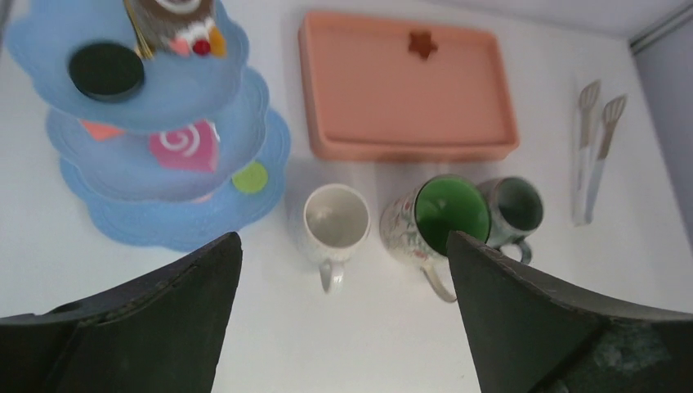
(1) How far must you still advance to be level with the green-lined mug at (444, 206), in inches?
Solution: 8.4 in
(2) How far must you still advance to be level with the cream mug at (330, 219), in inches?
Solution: 7.9 in
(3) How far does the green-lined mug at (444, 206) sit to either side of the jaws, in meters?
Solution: 0.133 m right
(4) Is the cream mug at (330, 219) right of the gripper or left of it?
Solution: left
